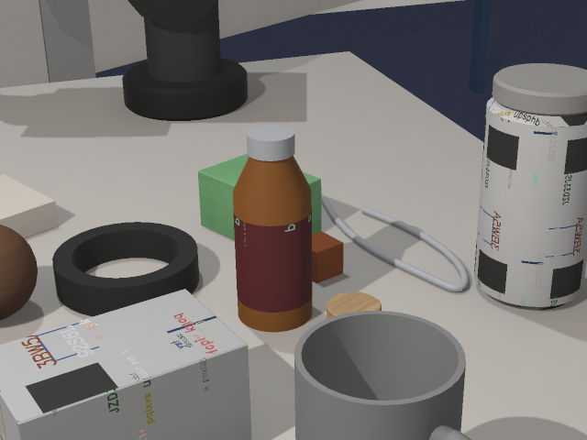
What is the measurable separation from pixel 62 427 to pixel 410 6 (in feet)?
17.146

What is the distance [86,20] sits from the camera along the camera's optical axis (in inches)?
80.68

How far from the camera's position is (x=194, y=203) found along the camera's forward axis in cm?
82.4

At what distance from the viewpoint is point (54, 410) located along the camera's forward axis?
0.446 m

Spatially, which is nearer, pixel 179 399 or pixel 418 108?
pixel 179 399

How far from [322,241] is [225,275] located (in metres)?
0.076

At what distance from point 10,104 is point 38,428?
69.7cm

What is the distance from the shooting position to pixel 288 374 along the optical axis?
0.589 meters

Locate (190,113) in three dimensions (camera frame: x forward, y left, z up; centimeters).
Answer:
(100.9, 10.8, 11.2)

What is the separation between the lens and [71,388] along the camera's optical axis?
461mm

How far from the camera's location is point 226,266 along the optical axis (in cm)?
71.8

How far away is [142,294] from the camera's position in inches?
25.51

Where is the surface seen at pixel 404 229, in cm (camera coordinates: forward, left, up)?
(76.6, -8.8, -0.8)

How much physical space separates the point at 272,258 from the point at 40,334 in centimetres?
16.3

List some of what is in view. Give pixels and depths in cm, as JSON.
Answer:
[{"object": "cube", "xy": [326, 257], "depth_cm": 68.9}]

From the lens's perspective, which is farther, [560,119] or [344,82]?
[344,82]

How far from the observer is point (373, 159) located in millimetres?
910

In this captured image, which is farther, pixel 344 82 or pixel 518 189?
pixel 344 82
